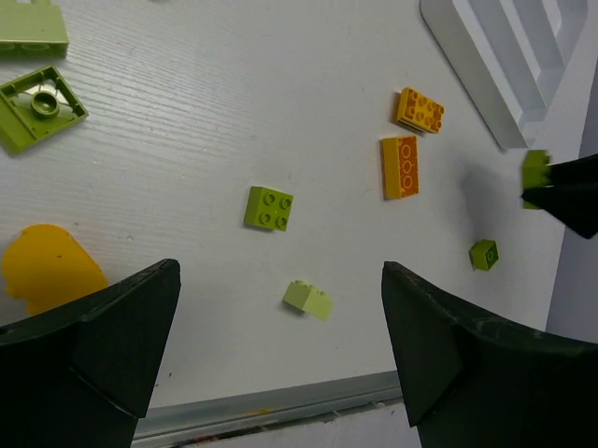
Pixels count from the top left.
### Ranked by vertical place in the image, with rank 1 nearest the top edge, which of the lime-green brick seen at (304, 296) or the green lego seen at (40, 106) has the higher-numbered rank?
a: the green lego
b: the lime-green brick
b: the lime-green brick

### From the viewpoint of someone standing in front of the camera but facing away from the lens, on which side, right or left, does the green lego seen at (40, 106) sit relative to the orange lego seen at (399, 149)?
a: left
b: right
a: left

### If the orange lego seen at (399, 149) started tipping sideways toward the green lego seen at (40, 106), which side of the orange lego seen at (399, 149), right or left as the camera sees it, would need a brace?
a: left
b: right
a: left

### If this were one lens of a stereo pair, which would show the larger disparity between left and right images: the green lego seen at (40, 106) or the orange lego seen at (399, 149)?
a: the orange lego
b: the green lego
b: the green lego

